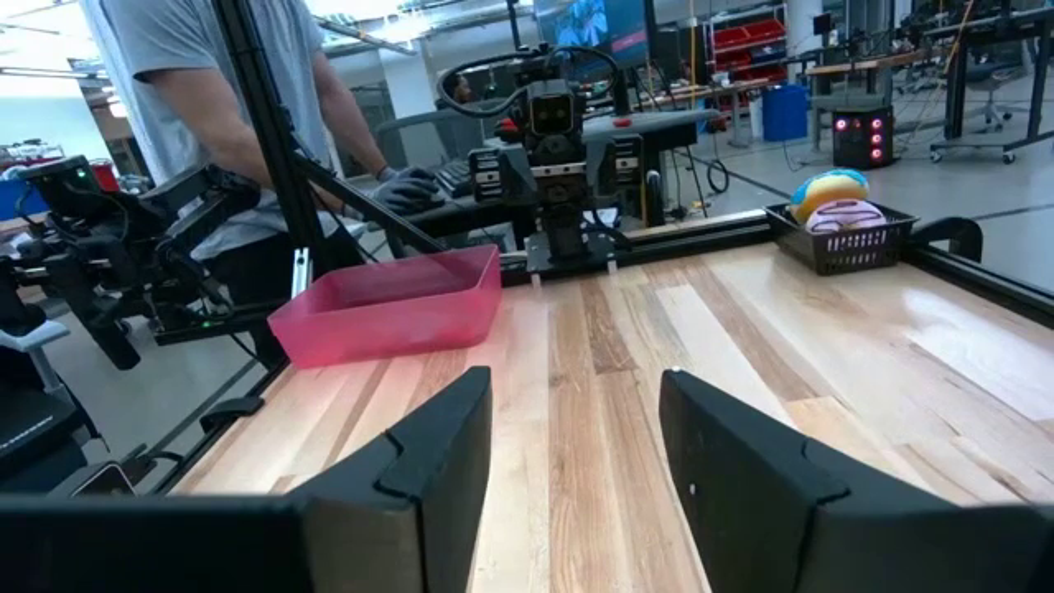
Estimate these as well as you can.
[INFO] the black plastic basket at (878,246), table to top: 4 cm
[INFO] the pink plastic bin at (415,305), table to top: 6 cm
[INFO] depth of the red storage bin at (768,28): 504 cm
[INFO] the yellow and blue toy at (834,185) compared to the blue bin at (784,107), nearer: The yellow and blue toy
